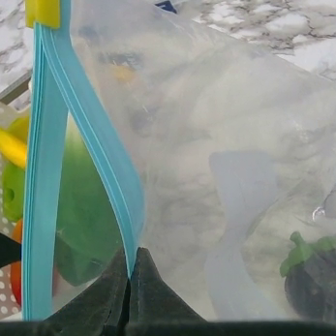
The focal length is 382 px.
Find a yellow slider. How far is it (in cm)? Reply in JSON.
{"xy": [43, 2], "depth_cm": 11.6}
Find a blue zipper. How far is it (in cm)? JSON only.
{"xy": [46, 167], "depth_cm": 13.9}
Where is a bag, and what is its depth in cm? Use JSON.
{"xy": [244, 138], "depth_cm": 39.6}
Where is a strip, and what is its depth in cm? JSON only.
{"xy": [130, 256], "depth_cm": 12.0}
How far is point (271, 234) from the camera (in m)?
0.366
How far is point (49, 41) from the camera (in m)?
0.120
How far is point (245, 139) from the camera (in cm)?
39.6
